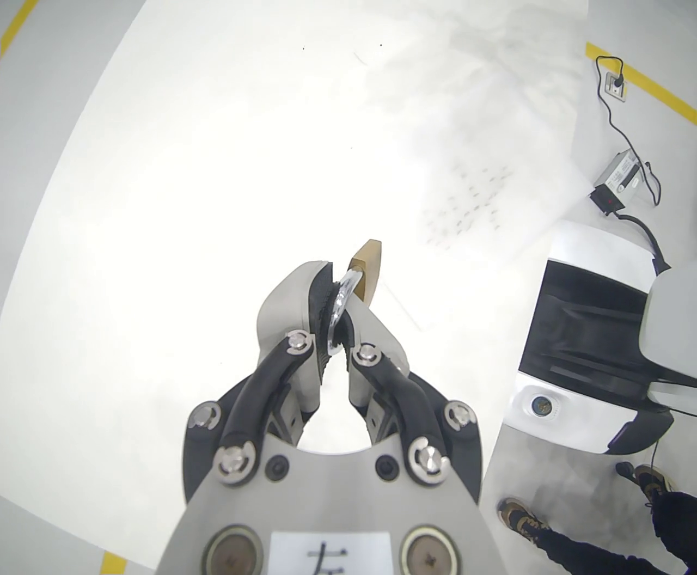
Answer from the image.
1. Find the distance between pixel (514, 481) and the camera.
1013 mm.
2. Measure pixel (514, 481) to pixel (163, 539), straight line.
1297 mm.
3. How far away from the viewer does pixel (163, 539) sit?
264 mm.
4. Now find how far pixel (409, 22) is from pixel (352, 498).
478 mm.
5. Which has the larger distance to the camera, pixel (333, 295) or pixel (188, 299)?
Pixel (188, 299).
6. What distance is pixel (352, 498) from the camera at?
55 mm.
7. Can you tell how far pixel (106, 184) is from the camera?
276 mm.
